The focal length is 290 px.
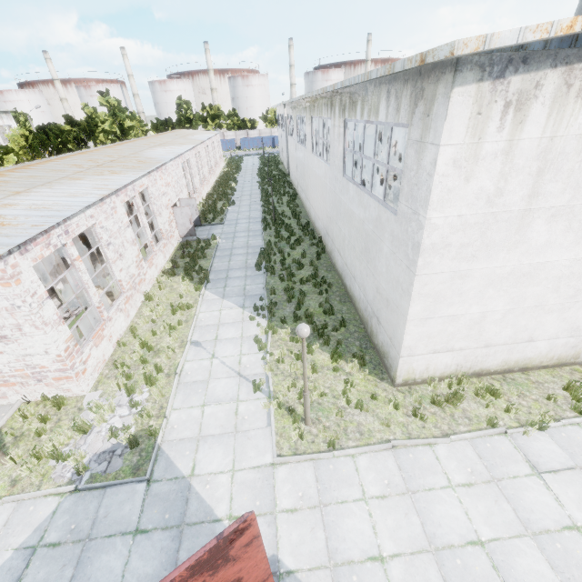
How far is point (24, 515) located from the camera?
660cm

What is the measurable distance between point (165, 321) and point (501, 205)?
12.2 m

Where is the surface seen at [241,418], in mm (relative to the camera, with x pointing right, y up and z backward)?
(-1421, -3663, -8344)

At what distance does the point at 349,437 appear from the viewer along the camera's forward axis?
7676 mm

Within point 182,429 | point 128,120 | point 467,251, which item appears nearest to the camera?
point 467,251

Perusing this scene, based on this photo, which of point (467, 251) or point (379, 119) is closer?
point (467, 251)

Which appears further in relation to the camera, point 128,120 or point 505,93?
point 128,120

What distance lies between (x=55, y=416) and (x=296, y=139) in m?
25.4

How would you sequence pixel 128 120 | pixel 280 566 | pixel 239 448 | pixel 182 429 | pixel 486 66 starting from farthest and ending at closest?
pixel 128 120, pixel 182 429, pixel 239 448, pixel 280 566, pixel 486 66

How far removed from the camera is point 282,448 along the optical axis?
7535mm

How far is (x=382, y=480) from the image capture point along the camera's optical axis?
6762 mm

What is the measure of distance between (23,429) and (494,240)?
13.6 metres

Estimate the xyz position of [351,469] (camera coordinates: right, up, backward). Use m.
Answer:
(1.46, -4.30, -7.00)

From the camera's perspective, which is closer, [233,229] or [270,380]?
[270,380]

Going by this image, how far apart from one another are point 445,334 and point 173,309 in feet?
35.1

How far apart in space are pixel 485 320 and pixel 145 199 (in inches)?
946

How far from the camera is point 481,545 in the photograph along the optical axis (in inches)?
224

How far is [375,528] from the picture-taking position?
19.7 ft

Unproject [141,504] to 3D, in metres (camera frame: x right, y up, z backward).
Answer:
(-3.39, -4.83, -6.59)

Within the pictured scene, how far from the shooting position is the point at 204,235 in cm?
2131

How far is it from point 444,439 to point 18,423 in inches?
474

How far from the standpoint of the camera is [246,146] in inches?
2625

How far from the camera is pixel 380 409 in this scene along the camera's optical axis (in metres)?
8.33
